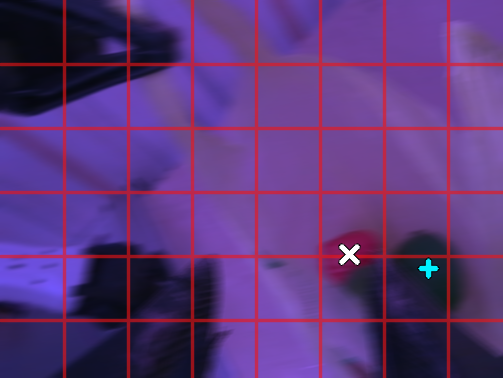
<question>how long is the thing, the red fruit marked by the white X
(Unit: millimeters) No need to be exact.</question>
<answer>69 millimeters.</answer>
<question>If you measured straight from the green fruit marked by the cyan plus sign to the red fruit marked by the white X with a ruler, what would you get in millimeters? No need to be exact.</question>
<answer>83 millimeters.</answer>
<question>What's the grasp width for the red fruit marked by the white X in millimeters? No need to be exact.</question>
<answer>41 millimeters.</answer>
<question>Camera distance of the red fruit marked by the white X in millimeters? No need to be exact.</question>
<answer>399 millimeters.</answer>
